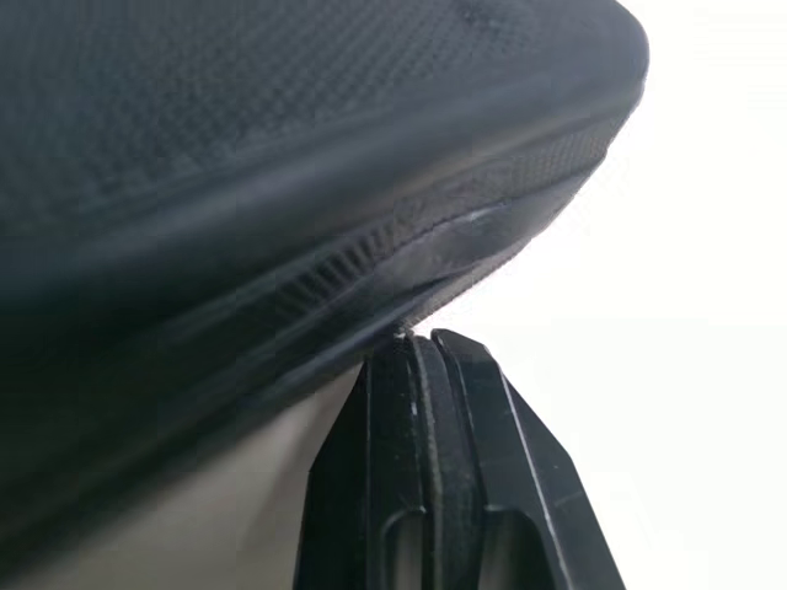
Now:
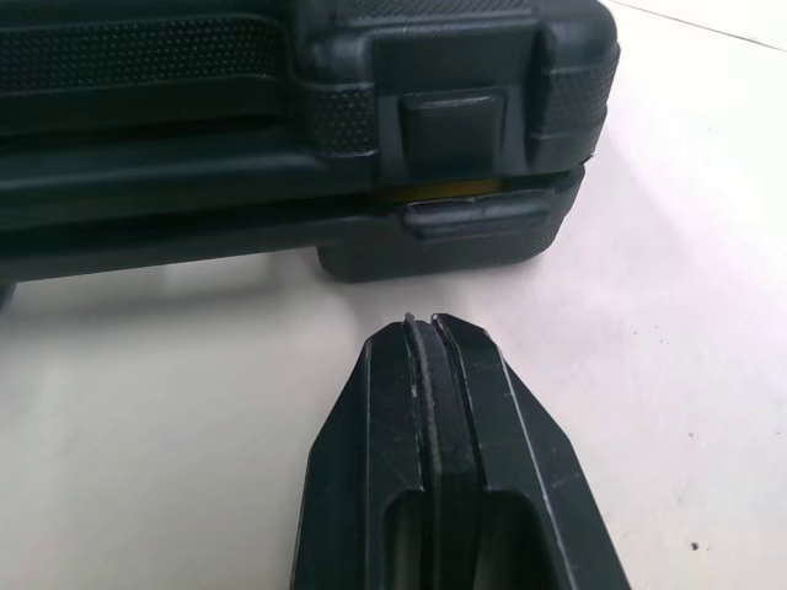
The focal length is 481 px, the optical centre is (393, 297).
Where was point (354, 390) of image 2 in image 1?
on the gripper
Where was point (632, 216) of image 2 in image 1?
[604, 412]
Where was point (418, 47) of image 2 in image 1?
moved
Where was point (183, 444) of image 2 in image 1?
out of view
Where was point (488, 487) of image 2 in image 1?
on the gripper
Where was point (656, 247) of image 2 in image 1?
[612, 477]
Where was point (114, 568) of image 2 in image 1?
out of view
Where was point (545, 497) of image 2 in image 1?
on the gripper
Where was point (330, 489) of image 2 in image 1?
on the gripper
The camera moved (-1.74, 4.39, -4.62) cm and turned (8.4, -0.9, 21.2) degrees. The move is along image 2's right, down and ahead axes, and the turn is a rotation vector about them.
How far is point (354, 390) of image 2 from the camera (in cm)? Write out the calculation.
In image 1: it moves with the camera, so can't triangulate
Estimated depth: about 6.7 cm
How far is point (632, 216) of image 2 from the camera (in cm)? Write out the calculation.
In image 1: (604, 412)
Lens distortion: small
With the camera's turn undone = (604, 412) rotated by (-8.4, 0.9, -21.2) degrees = (662, 398)
Disparity in y = 398 - 216 = 182 px
Pixels from centre = 398 - 297 = 101 px
Depth = (focal length * move down - pixels from centre * move ahead) / disparity = (481 * 4.39 - 101 * (-4.62)) / 182 = (2111.59 - (-466.62)) / 182 = 2578.21 / 182 = 14.2 cm
